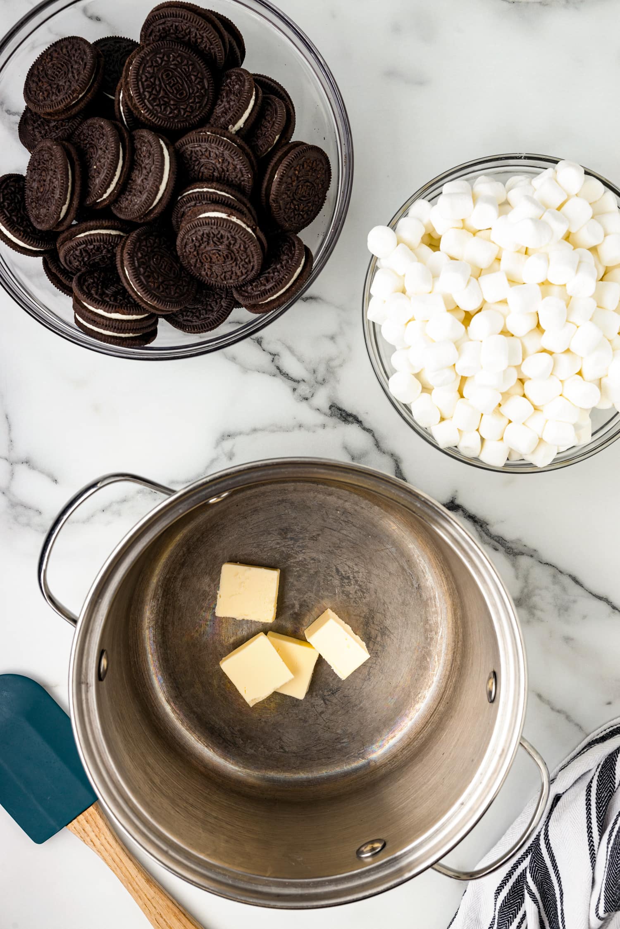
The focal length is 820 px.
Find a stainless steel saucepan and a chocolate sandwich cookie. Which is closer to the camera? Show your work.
Stainless steel saucepan: at (325, 745), depth ≈ 50.5 cm
Chocolate sandwich cookie: at (53, 185), depth ≈ 39.3 cm
Depths: 39.3 < 50.5
Closer to the camera: chocolate sandwich cookie
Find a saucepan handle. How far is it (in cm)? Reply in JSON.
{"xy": [66, 517], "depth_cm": 42.5}
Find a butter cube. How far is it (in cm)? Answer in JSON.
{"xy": [256, 669], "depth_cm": 48.5}
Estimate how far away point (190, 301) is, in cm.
42.6
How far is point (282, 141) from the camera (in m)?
0.414
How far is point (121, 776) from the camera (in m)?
0.434
